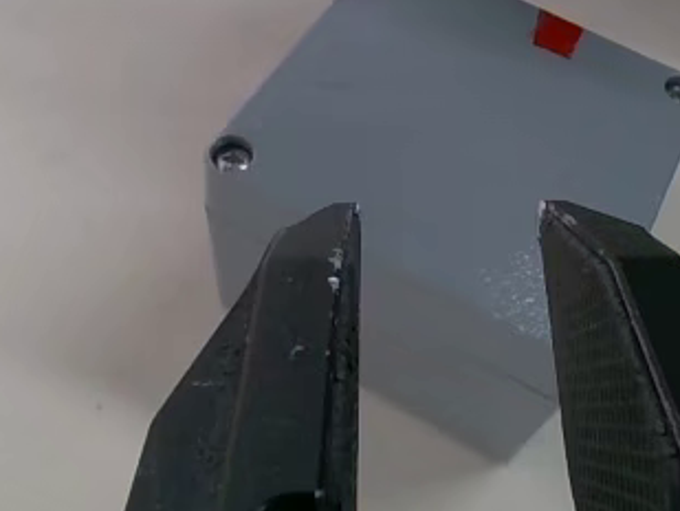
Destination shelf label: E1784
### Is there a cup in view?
No, there isn't.

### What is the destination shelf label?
The destination shelf label is E1784.

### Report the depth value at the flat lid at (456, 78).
That's 16.3 centimeters.

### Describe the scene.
Two dark gripper fingers reach over a grey box with screws at its corners. The box has a small red patch near one edge and some pale speckles on its surface. It rests on a plain, pale surface.

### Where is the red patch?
The red patch is on the grey box, near its far edge.

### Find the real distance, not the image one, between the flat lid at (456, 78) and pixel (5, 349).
Estimated: 11.2 centimeters.

